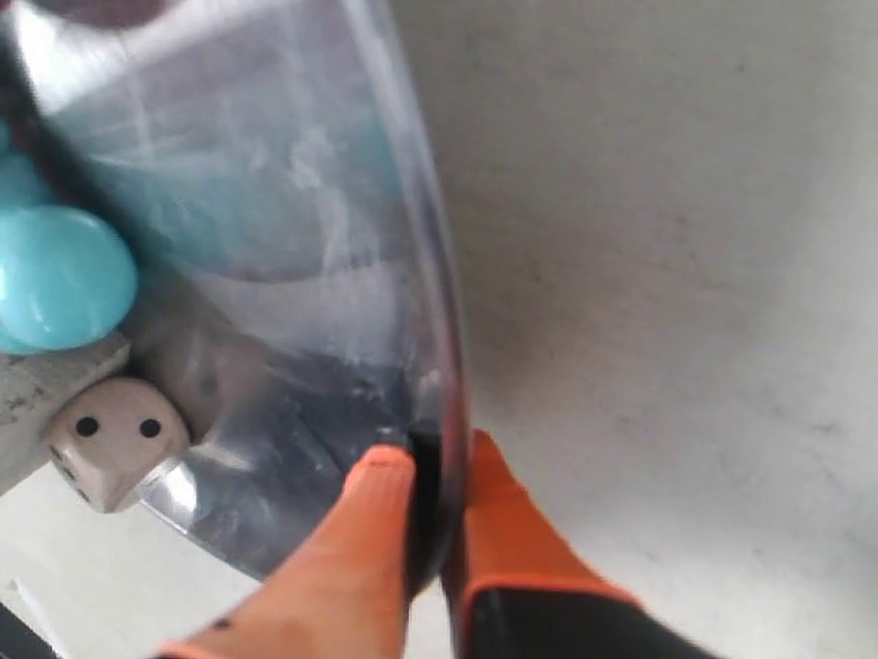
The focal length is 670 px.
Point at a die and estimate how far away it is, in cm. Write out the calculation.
Pixel: (120, 435)
Endpoints: (77, 397), (151, 478)
Size in the image = sqrt((151 - 77)^2 + (478 - 397)^2) = 110 px
True size: about 2.8 cm
Distance = focal length * true size / size in the image = 670 * 2.8 / 110 = 17.1 cm
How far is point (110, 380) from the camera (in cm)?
18.0
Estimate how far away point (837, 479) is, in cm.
10.6
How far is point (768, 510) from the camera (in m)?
0.115
